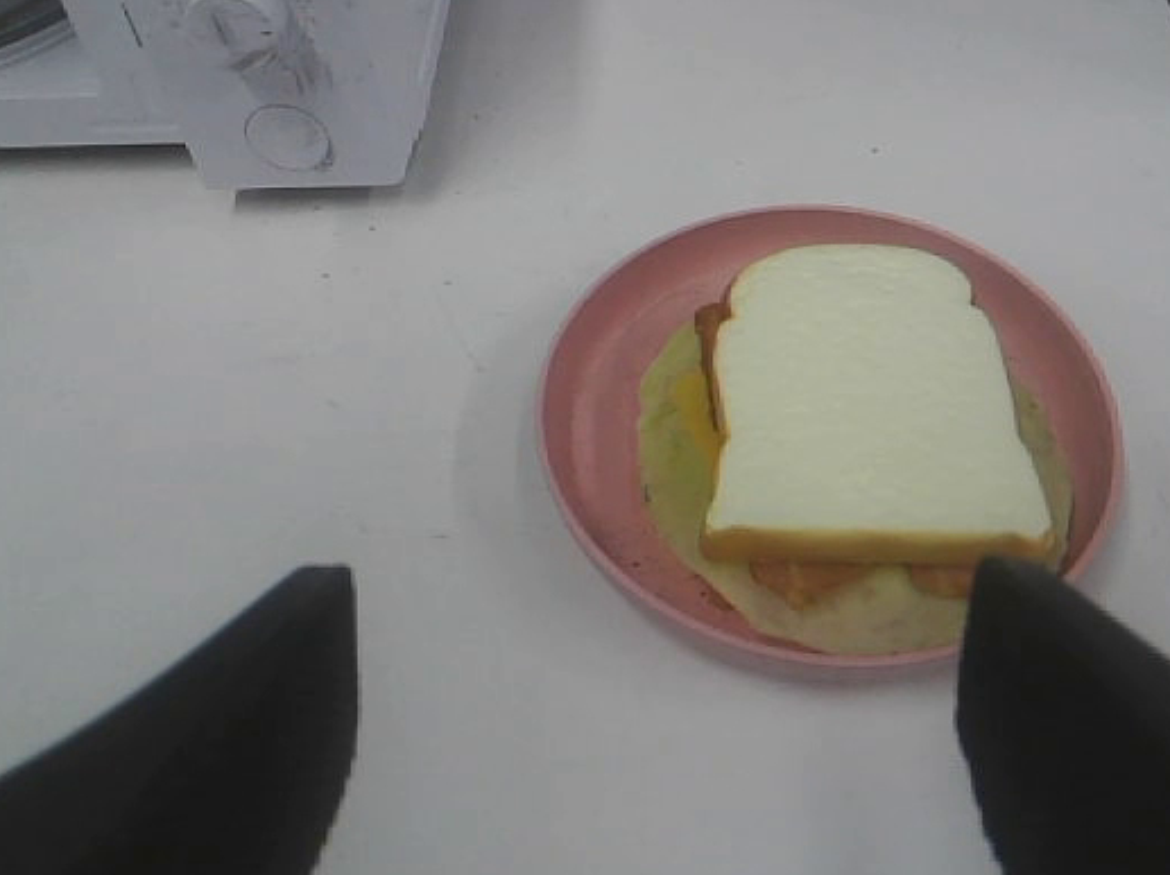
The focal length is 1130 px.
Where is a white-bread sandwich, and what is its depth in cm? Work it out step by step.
Location: (872, 448)
Edges: (714, 401), (1012, 406)
Span in the image = √((1012 - 714)² + (406 - 401)²) = 298 px
Real span ≈ 10.2 cm
Distance from the camera = focal length · real span / span in the image = 1130 · 10.2 / 298 = 38.7 cm
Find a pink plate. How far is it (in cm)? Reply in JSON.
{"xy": [630, 313], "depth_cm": 46.9}
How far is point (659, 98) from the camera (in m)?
0.590
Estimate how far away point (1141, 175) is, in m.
0.538
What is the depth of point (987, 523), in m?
0.358
